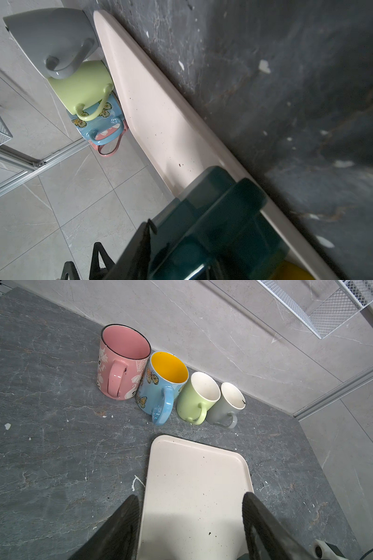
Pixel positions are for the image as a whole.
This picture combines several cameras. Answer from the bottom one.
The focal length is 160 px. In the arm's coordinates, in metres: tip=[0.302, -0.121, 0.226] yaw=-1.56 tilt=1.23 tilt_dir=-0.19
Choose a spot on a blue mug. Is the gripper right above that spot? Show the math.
Blue mug: at (161, 388)
Where the gripper would land: (121, 539)
Offset right in the image ≈ -0.003 m
Offset up in the image ≈ 0.210 m
Image right, in the arm's axes = (cos(yaw), sin(yaw)) = (cos(-1.56), sin(-1.56)) = (0.011, -1.000)
Image up, in the arm's axes = (-sin(yaw), cos(yaw)) = (1.000, 0.011)
Move = offset right × image right + offset up × image up = -0.003 × (0.011, -1.000) + 0.210 × (1.000, 0.011) = (0.210, 0.005) m
New position = tip + move = (0.302, -0.121) + (0.210, 0.005) = (0.512, -0.116) m
Length of the move = √(0.210² + 0.005²) = 0.210 m
Lined up (within 0.02 m)? 0.210 ≥ 0.02, so no
